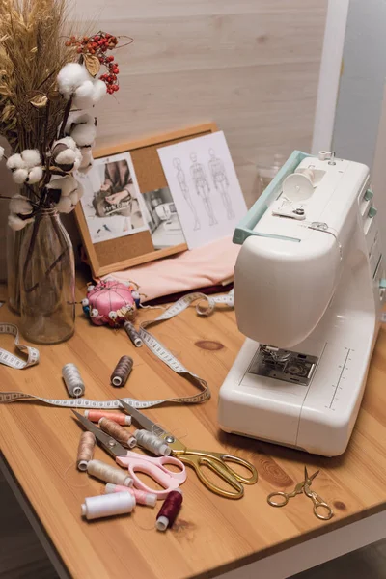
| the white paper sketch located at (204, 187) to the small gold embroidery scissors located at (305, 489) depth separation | 0.54m. |
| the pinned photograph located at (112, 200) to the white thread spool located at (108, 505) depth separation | 0.51m. |
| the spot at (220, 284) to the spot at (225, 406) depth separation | 0.40m. |
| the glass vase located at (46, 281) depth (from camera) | 1.65m. |
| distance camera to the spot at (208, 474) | 1.42m. |
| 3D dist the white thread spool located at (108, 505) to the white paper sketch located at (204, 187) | 0.75m. |
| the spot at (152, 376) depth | 1.60m. |
